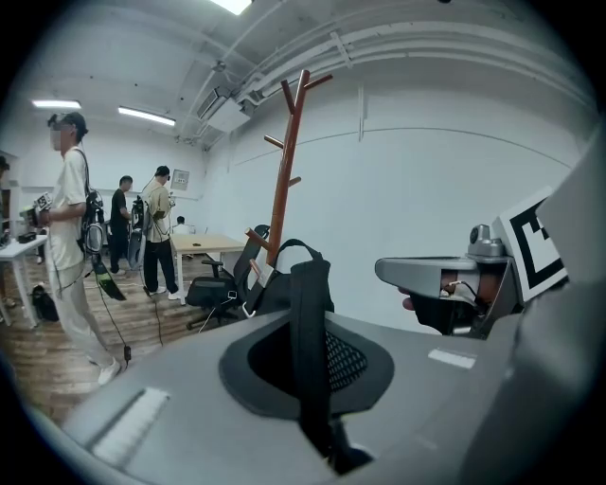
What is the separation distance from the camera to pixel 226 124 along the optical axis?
216.3 cm

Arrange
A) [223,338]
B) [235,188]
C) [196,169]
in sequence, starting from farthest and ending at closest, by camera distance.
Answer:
[196,169] → [235,188] → [223,338]

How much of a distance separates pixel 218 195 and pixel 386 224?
3.33 meters

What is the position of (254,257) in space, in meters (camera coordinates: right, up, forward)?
(-0.430, -0.145, 1.219)

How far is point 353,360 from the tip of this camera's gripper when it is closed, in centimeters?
5.6

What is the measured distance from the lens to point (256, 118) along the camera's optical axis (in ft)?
7.25

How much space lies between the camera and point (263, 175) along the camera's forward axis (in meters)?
1.96

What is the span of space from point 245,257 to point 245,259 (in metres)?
0.03

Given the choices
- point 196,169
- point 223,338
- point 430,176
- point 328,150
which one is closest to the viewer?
point 223,338

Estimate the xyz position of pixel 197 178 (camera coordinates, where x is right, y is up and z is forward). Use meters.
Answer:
(-3.139, 1.856, 3.491)

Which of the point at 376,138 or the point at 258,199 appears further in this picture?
the point at 258,199

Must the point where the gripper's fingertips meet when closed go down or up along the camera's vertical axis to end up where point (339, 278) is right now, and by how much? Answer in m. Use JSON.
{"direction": "down", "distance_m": 0.294}

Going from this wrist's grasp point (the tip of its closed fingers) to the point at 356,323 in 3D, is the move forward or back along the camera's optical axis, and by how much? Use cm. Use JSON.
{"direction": "back", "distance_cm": 3.2}

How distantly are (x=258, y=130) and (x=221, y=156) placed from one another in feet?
4.89

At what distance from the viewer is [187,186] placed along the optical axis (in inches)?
131.28

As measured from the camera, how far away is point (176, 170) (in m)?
2.96

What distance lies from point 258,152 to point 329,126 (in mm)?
1282

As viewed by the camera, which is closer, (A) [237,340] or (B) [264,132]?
(A) [237,340]

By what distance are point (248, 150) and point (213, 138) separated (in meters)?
2.19

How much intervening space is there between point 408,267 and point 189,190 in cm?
496.4

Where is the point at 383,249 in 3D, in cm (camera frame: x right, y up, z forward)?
(63.9, -7.0, 105.4)

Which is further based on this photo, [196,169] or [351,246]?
[196,169]

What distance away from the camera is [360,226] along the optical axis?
3.821 ft

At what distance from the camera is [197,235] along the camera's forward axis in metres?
2.19

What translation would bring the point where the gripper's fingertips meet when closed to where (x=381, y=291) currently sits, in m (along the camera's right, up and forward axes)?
(0.626, -0.357, 0.932)

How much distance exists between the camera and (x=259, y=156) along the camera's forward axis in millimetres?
2048

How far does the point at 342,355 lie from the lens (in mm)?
64
